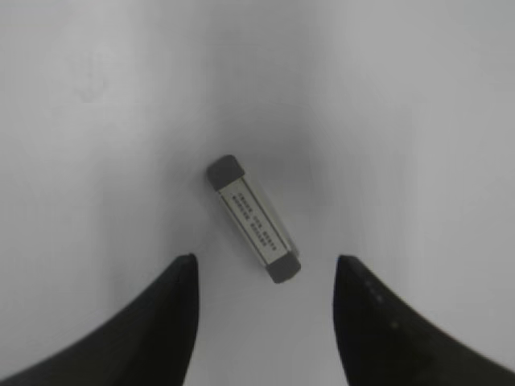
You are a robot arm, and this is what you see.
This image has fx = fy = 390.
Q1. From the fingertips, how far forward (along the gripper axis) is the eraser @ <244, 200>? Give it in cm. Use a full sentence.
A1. Measured along the approach axis, the fingertips are short of the eraser @ <244, 200> by 6.7cm.

